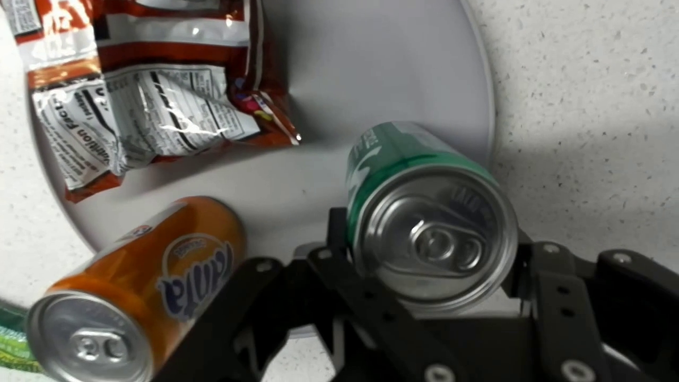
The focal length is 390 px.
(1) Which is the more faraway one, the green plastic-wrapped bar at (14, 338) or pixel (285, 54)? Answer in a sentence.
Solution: Of the pair the green plastic-wrapped bar at (14, 338) and pixel (285, 54), the one farther out is the green plastic-wrapped bar at (14, 338).
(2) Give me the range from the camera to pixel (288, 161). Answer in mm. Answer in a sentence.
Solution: Relative to the camera, pixel (288, 161) sits at a depth of 232 mm.
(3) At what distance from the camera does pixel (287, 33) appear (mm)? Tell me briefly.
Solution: Pixel (287, 33) sits 211 mm from the camera.
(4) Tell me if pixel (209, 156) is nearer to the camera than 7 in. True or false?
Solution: false
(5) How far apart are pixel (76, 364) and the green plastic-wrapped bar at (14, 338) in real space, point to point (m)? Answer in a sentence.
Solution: In the real scene, pixel (76, 364) and the green plastic-wrapped bar at (14, 338) are separated by 0.159 m, point to point.
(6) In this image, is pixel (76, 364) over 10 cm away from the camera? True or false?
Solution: true
